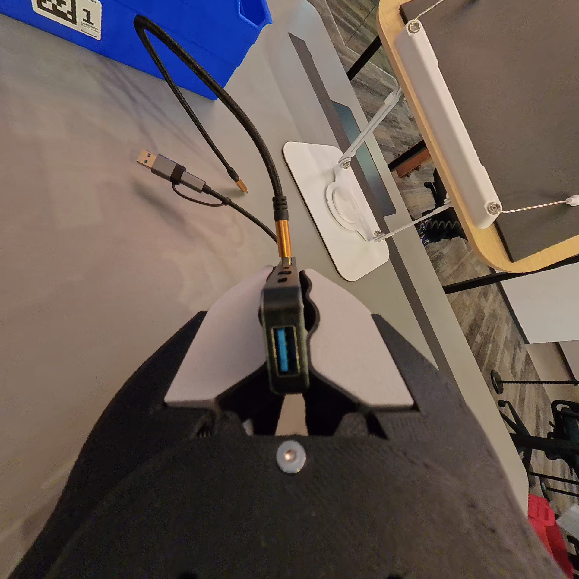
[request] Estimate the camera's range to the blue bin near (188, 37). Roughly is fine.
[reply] The camera is 0.22 m from the blue bin near (188, 37).
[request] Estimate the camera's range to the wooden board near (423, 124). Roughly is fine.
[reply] The camera is 0.26 m from the wooden board near (423, 124).
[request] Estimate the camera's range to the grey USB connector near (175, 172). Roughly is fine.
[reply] The camera is 0.20 m from the grey USB connector near (175, 172).
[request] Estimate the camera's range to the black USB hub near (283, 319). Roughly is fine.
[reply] The camera is 0.06 m from the black USB hub near (283, 319).
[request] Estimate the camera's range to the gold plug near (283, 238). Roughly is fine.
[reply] The camera is 0.12 m from the gold plug near (283, 238).
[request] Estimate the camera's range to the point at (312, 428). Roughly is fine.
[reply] The camera is 0.25 m from the point at (312, 428).
